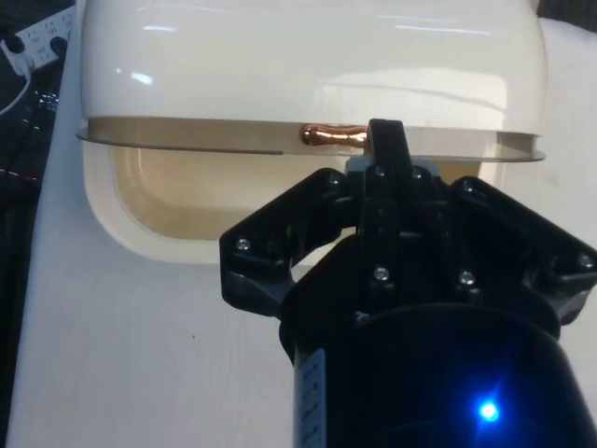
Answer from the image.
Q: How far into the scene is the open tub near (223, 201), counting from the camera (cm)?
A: It's 60cm away.
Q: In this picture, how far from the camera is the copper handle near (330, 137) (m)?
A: The copper handle near (330, 137) sits about 0.33m away.
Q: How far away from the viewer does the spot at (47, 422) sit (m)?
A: Close to 0.64m.
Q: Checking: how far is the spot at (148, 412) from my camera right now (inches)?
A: Estimated at 26in.
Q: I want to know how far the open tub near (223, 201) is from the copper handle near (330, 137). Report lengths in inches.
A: Around 11in, point to point.
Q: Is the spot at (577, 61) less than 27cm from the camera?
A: no
